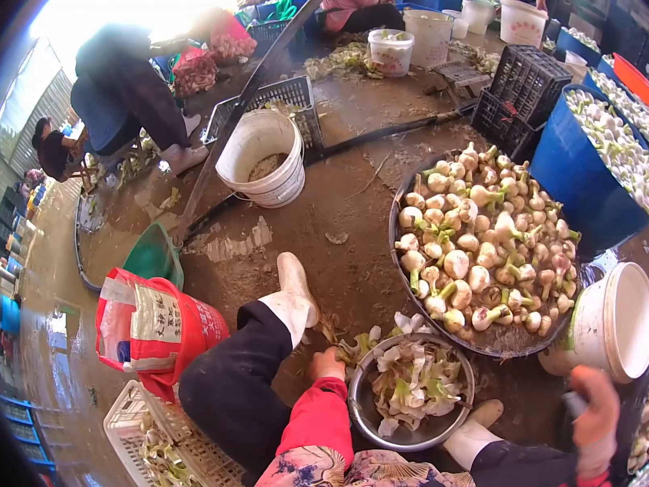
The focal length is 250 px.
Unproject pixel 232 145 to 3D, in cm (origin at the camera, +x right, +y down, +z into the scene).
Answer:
(-31.8, -33.0, 76.8)

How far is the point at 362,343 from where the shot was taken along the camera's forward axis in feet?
2.098

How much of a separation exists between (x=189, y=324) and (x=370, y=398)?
0.516 metres

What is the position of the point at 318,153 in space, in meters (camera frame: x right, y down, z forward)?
(-0.029, -0.361, 0.964)

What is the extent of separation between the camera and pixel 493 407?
0.491 meters

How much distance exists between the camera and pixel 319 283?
2.513 feet

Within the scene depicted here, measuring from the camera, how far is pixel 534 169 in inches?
28.08

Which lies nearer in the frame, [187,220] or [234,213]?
[187,220]

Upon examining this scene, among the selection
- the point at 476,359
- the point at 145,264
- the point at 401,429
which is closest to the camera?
the point at 401,429

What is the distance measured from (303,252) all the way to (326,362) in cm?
37.3

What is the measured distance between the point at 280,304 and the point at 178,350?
0.290m

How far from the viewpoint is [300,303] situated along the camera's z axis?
2.082ft

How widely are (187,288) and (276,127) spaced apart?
673mm

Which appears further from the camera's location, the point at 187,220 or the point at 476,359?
the point at 187,220

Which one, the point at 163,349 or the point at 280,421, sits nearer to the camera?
the point at 280,421

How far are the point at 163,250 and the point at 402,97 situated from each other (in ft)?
4.389

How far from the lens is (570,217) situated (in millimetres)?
614

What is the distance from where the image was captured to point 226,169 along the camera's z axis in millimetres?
766

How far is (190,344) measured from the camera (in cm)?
52.8

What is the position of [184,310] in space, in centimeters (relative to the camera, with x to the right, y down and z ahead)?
(-35.3, 16.1, 54.2)

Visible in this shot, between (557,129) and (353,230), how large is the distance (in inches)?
32.08

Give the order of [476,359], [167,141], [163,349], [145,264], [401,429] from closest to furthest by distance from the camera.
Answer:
[163,349]
[401,429]
[476,359]
[145,264]
[167,141]

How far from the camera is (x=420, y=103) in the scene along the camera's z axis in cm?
108.1
